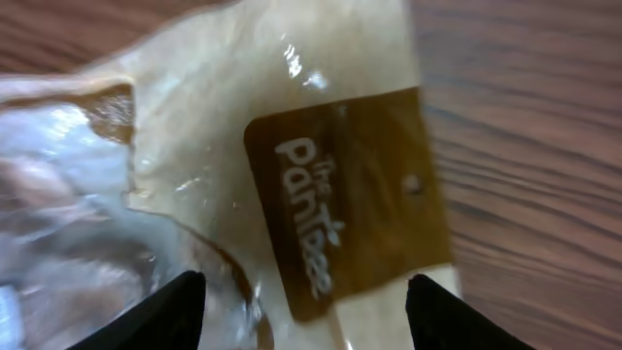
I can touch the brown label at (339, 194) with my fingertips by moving 1.2 cm right, 1.4 cm up and 3.4 cm forward.
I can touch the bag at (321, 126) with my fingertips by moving 0.5 cm right, 3.8 cm up and 4.2 cm forward.
